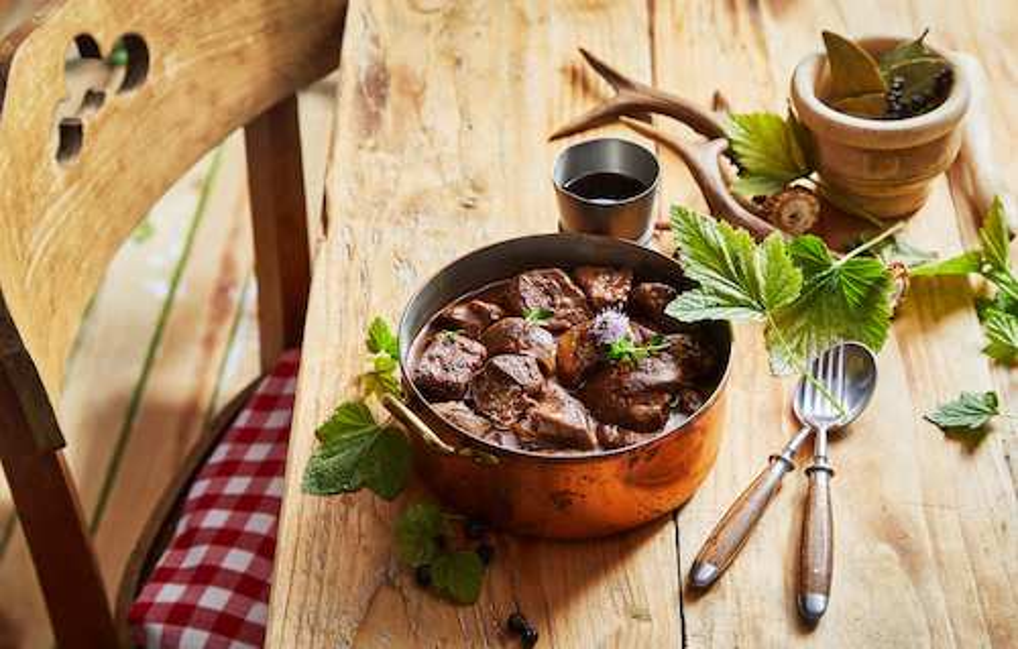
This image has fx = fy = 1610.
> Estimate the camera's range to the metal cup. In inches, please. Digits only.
40.5
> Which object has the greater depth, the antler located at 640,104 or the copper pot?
antler
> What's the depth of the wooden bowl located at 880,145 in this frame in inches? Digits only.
41.1
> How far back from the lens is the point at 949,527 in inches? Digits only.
37.3
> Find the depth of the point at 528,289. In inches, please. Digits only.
38.9
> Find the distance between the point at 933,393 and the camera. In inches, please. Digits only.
39.9
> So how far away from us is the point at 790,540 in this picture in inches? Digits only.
37.0
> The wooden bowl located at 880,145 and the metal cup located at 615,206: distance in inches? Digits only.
7.0
